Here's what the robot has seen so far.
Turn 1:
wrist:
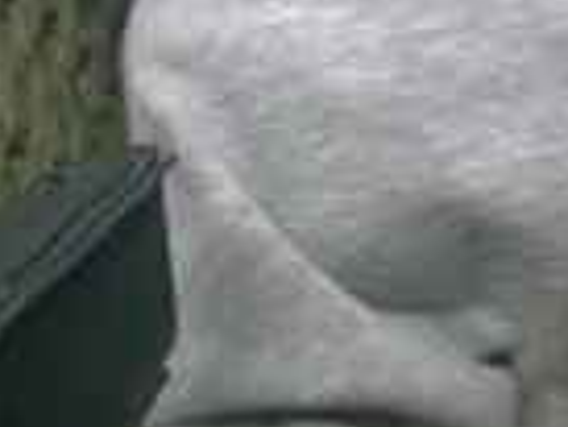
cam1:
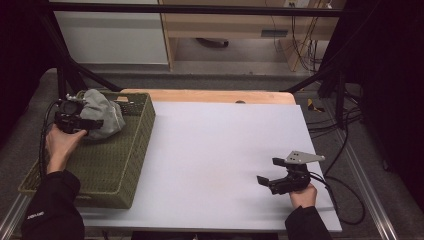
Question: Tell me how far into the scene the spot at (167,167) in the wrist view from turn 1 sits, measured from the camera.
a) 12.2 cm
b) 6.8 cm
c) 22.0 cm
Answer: a

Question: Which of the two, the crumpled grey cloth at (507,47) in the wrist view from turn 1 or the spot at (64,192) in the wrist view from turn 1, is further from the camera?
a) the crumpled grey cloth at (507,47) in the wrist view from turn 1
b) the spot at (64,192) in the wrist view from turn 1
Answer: a

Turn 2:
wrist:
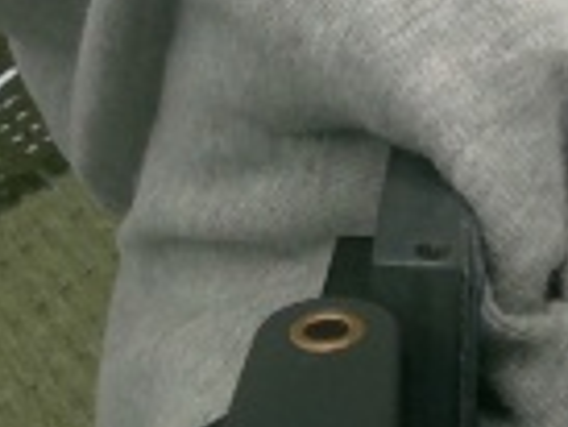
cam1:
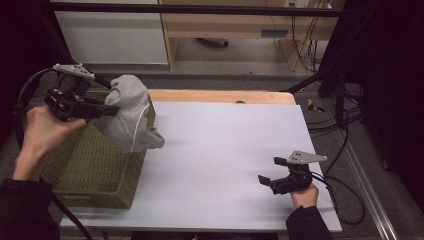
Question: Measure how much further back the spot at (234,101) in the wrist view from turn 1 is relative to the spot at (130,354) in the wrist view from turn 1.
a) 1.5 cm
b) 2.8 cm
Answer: b

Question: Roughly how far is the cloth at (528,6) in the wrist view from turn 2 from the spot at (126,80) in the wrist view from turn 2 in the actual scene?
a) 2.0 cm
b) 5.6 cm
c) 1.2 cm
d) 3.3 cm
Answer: b

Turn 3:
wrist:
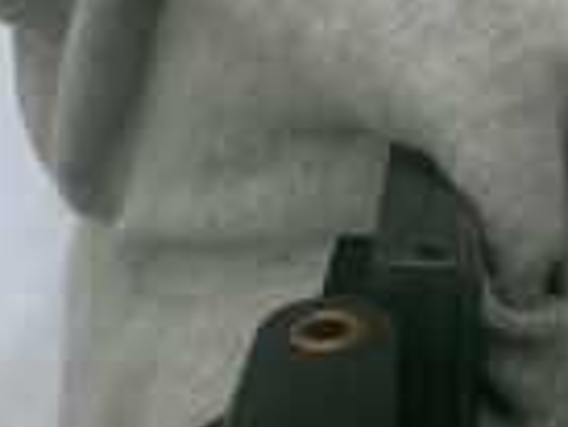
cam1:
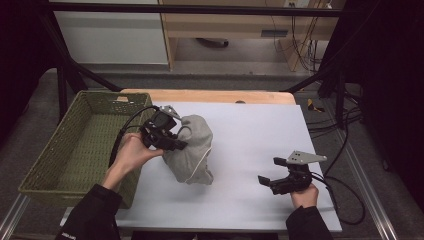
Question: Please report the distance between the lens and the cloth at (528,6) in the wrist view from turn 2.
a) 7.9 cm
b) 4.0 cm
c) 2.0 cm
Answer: a

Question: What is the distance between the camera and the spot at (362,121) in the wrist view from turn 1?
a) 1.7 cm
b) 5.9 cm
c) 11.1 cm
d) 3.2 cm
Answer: c

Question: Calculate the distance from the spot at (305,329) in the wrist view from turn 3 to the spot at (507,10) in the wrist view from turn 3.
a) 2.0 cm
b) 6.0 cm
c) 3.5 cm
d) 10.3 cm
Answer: c

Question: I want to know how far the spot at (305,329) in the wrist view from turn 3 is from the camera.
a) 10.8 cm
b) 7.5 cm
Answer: b

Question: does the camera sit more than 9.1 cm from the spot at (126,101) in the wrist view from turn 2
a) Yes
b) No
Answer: a

